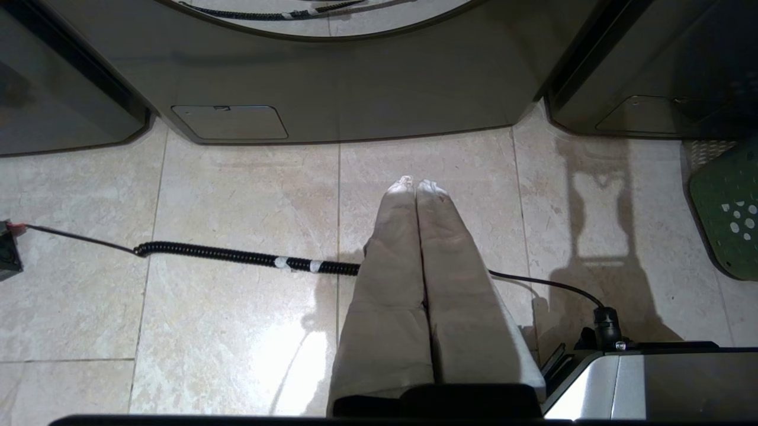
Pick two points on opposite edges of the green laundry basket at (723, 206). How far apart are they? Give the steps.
True size ~ 19.5 cm
Endpoints: (723, 153), (723, 270)
Size in pixels = 270 - 153 = 117 px
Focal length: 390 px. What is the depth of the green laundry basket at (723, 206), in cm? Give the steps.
Distance = focal length * true size / size in pixels = 390 * 19.5 / 117 = 65.0 cm
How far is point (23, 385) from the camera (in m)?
0.625
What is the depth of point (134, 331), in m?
0.643
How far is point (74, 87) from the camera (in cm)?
56.5
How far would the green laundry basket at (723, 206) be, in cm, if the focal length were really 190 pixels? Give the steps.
Distance = focal length * true size / size in pixels = 190 * 19.5 / 117 = 31.7 cm
